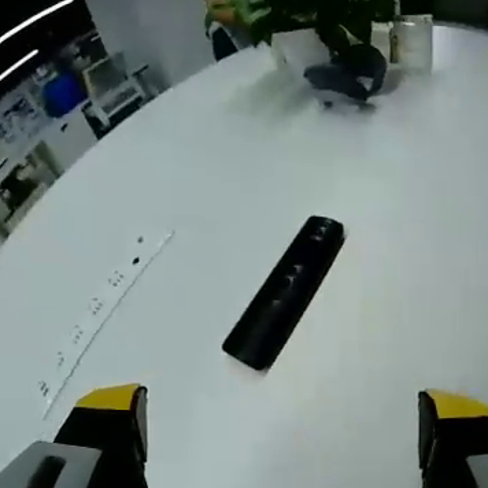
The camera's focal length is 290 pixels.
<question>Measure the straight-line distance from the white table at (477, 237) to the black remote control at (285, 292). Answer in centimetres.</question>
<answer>19.3 cm</answer>
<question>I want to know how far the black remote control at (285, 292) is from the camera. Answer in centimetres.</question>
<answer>23.7 cm</answer>
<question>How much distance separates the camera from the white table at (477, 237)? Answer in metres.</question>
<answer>0.239 m</answer>
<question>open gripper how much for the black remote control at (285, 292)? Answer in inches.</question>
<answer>1.7 in</answer>
